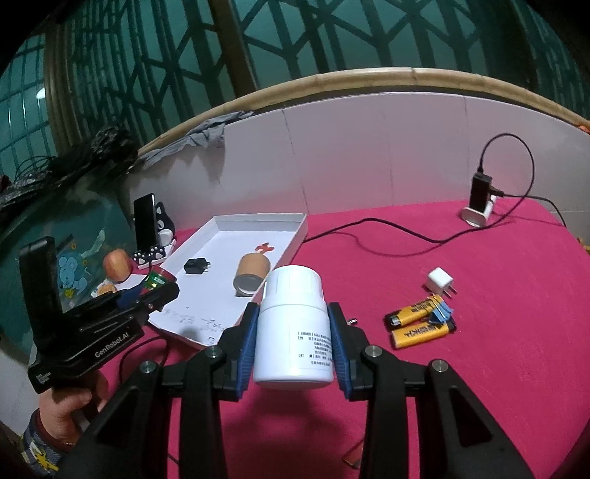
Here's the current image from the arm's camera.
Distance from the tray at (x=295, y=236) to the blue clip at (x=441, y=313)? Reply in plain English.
I get 257 mm.

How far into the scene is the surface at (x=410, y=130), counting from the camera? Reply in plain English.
The surface at (x=410, y=130) sits about 365 mm away.

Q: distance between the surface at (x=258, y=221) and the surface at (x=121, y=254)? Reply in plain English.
Looks like 378 mm.

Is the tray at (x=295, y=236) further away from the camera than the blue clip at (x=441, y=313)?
Yes

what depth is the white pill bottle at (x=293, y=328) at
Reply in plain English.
Depth: 90 mm.

